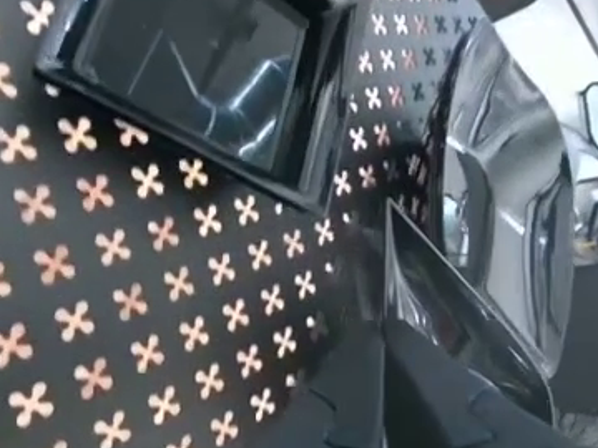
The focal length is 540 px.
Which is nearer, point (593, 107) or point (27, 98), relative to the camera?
point (27, 98)

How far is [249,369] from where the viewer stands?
0.125 metres

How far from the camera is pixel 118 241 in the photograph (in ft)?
0.357

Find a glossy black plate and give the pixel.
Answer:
[502, 165]

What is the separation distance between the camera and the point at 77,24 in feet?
0.352

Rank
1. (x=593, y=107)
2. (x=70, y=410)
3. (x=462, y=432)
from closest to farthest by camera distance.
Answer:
(x=462, y=432)
(x=70, y=410)
(x=593, y=107)

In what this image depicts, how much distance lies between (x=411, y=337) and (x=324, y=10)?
88 millimetres

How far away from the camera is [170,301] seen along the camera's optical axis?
0.374 ft

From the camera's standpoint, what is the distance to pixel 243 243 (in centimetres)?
12.8

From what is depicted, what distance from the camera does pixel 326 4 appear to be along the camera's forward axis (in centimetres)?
13.7

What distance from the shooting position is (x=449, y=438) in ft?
0.205

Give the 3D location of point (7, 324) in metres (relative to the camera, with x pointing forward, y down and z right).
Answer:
(0.094, 0.017, -0.050)

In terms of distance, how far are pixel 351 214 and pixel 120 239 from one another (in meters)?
0.068

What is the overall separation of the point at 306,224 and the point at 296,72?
0.039 meters

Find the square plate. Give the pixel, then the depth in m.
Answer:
(203, 48), 0.126 m

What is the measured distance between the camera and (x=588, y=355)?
2007 millimetres

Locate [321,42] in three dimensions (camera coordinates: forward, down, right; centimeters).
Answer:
(13.9, -4.6, 0.6)

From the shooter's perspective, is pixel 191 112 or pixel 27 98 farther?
pixel 191 112

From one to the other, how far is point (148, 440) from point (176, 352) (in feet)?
0.059
